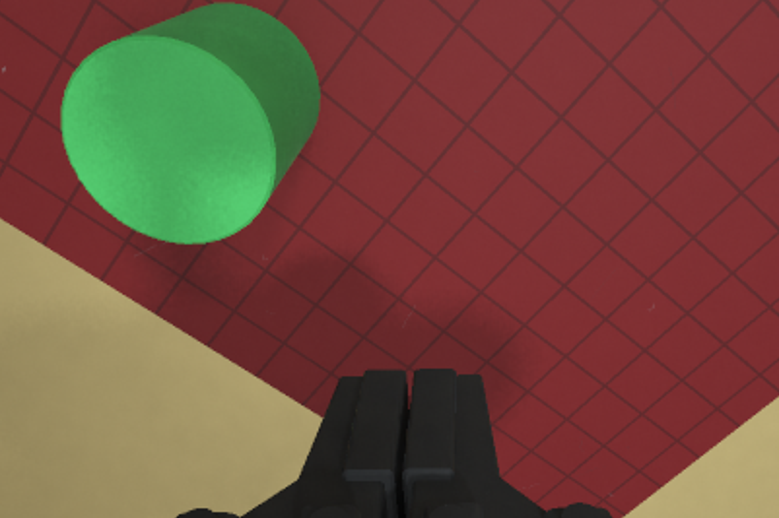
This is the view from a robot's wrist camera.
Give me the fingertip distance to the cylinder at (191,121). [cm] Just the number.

9

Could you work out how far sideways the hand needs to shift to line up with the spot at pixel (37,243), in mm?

left: 129

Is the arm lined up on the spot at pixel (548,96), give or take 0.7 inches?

no

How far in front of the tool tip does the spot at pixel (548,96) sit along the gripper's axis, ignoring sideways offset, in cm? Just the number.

12

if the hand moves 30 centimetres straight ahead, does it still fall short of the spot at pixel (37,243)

no

